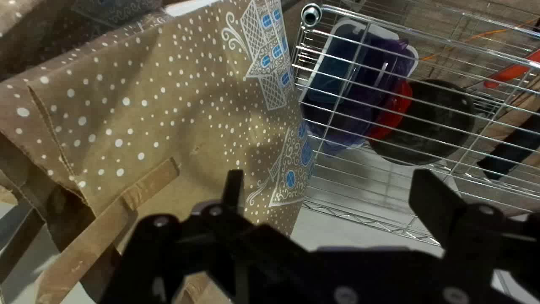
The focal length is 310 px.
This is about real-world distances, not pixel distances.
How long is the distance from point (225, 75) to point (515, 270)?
25.8 centimetres

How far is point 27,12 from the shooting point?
199mm

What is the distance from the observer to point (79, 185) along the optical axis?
184 mm

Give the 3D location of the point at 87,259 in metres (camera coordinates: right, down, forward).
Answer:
(-0.109, 0.063, 0.184)

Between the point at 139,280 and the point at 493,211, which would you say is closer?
the point at 139,280

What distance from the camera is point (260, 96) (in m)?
0.349

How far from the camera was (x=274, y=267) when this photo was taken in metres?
0.081

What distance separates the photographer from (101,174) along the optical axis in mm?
198

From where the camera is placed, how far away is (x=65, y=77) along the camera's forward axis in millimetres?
162

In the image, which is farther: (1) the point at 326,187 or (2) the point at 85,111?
(1) the point at 326,187

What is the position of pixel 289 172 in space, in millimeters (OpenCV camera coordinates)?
(24, 27, 422)

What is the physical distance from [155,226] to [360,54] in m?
0.594

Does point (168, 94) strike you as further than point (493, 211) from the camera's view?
Yes

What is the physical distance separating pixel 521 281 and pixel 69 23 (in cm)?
38.4

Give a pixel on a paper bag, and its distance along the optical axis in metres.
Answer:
[177, 110], 0.245 metres

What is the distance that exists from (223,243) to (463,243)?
0.237ft

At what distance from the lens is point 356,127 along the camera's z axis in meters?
0.687

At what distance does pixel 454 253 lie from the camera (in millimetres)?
85
